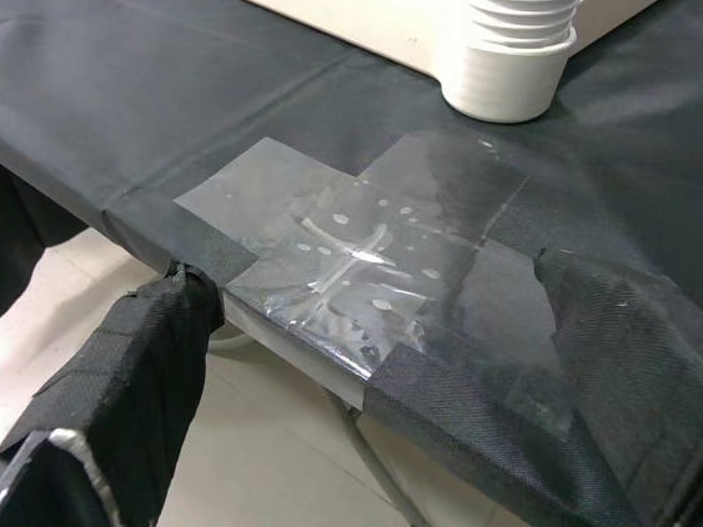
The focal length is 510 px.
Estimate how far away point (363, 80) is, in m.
0.291
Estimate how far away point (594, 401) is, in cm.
8.5
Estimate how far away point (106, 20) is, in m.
0.346
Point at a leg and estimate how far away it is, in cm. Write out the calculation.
Location: (517, 45)
Opposite edges: (448, 9), (574, 30)
Size in pixels = √((574 − 448)² + (30 − 9)²) = 128 px
Physical size ≈ 5.9 cm
Depth = focal length × physical size ÷ size in pixels = 510 × 5.9 ÷ 128 = 23.5 cm
